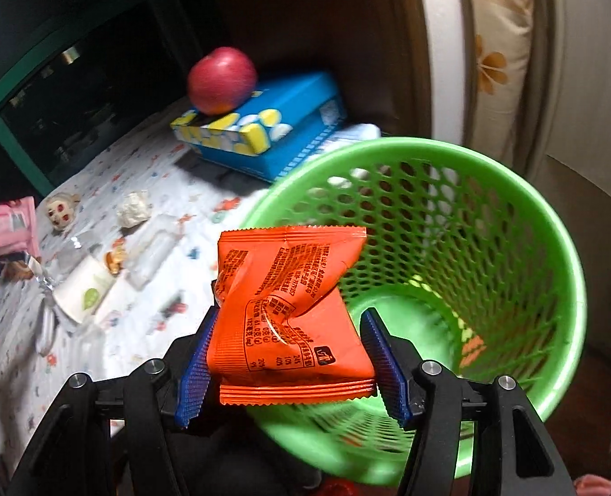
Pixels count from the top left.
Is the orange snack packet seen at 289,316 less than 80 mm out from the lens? no
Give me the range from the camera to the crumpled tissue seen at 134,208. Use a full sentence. The image puts the crumpled tissue seen at 134,208 at a depth of 347 mm.
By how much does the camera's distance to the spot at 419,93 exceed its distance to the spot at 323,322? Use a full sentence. Along the depth axis, the spot at 419,93 lies beyond the spot at 323,322 by 190 mm.
